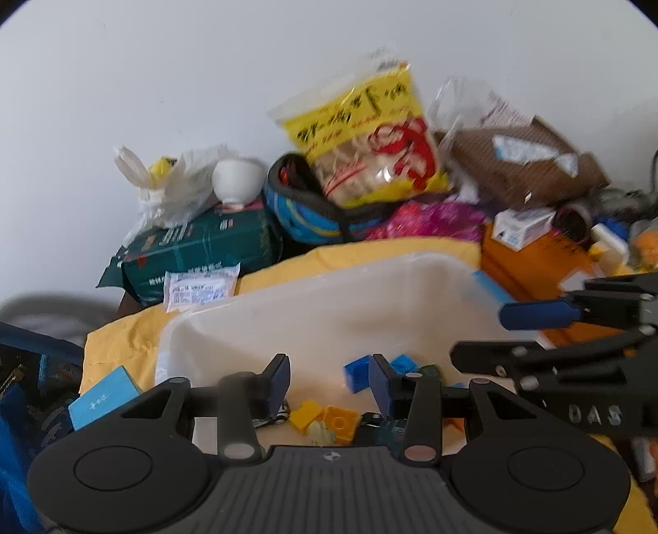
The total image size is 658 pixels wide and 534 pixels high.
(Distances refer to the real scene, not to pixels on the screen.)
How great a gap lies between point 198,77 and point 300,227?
35.2 centimetres

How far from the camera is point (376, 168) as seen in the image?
0.463 meters

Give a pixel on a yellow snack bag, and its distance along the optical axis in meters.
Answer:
(370, 140), 0.457 meters

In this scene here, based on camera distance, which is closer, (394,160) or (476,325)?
(476,325)

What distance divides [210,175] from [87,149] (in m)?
0.307

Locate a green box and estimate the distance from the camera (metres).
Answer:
(198, 251), 0.455 metres

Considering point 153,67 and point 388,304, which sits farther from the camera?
point 153,67

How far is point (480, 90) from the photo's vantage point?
18.57 inches

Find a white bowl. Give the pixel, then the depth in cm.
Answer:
(239,179), 48.3 cm

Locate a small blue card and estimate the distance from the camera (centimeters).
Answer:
(103, 403), 21.1 centimeters

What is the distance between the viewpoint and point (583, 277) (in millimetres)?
306

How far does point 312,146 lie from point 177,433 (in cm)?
53.7

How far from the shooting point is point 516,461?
0.051 m

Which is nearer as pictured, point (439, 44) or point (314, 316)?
point (314, 316)

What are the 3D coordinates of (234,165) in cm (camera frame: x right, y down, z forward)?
(-16.0, -21.5, 47.1)

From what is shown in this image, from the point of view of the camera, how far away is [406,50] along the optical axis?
43.4 cm

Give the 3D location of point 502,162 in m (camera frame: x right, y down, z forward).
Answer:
(0.265, -0.199, 0.384)

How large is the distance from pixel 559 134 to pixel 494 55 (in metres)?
0.222

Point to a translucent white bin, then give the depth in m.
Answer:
(288,288), 0.259 m

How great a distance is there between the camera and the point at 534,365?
107 mm

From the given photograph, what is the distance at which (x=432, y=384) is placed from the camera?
9.6 cm

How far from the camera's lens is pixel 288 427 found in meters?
0.293
